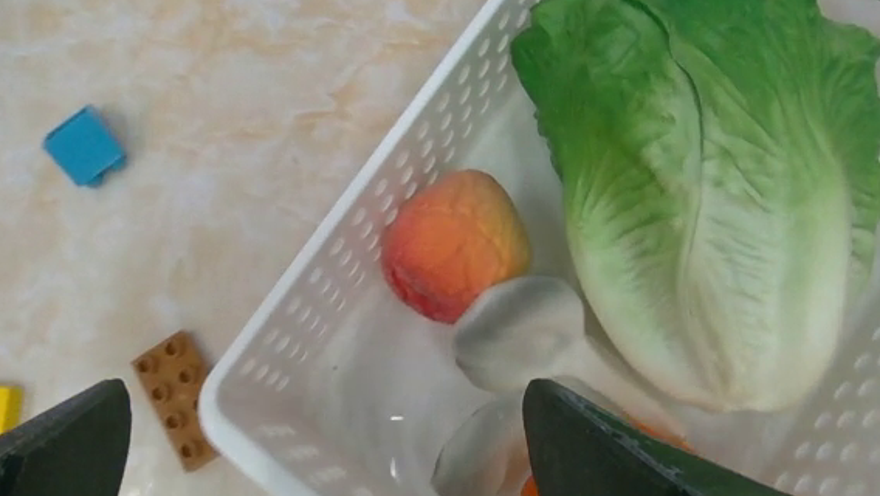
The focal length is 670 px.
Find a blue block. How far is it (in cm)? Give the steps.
Location: (81, 144)
Edge pixels: (65, 122), (104, 174)
Size in pixels = √((104 - 65)² + (174 - 122)²) = 65 px
Actual size ≈ 3.3 cm
Distance = focal length · actual size / size in pixels = 670 · 3.3 / 65 = 34.0 cm
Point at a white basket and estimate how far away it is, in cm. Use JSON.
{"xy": [336, 396], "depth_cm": 32.6}
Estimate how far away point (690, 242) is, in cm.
23.1
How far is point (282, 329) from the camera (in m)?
0.273
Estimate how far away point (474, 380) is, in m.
0.291
